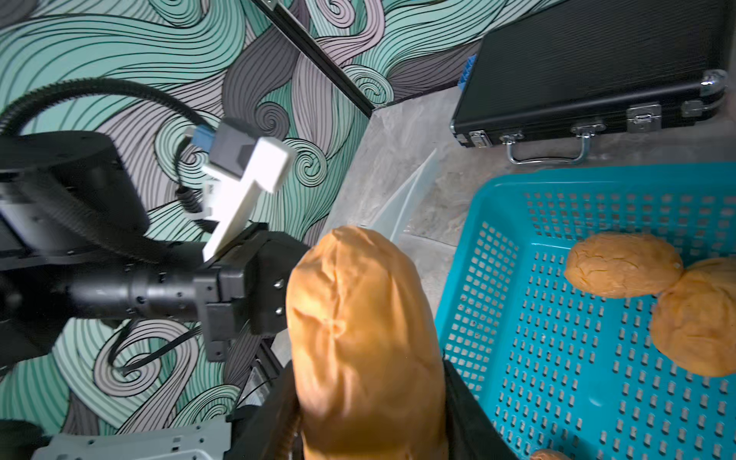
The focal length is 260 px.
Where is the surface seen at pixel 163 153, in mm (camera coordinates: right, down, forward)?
(-457, -150, 556)

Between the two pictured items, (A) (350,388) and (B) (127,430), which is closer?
(A) (350,388)

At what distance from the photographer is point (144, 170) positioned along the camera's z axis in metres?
0.54

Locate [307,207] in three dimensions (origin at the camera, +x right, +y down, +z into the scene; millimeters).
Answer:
(-207, -57, 791)

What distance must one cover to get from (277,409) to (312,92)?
81.9 centimetres

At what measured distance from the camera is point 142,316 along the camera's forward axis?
0.617 feet

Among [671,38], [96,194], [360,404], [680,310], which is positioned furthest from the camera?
[671,38]

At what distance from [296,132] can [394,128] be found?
283mm

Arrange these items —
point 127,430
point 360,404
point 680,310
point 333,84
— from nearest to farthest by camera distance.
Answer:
1. point 360,404
2. point 680,310
3. point 127,430
4. point 333,84

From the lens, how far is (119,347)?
54.1 cm

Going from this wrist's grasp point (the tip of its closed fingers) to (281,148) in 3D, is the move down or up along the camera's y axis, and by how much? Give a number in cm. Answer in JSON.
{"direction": "up", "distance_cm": 10.0}

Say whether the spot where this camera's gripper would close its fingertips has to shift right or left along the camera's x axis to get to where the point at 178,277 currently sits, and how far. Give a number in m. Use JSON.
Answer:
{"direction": "left", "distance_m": 0.138}

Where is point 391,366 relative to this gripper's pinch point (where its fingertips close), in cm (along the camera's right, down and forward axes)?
(0.4, -1.5, -2.5)

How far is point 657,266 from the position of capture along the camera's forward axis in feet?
0.74

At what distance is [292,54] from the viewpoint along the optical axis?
2.308 ft

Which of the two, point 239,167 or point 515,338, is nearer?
point 239,167

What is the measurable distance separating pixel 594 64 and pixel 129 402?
1.01 meters

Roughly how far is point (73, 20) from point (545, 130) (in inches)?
31.75

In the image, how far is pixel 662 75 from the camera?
0.895 feet

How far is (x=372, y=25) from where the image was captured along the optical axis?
59.5cm

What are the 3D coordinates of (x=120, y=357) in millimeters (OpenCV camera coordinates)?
(-538, 256, 545)

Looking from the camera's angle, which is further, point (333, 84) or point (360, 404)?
point (333, 84)

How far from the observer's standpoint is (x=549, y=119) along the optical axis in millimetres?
354

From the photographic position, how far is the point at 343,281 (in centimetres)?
7.7

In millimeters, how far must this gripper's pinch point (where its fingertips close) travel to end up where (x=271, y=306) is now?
128

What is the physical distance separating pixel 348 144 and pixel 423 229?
480 mm

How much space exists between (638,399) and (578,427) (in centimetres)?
5.9
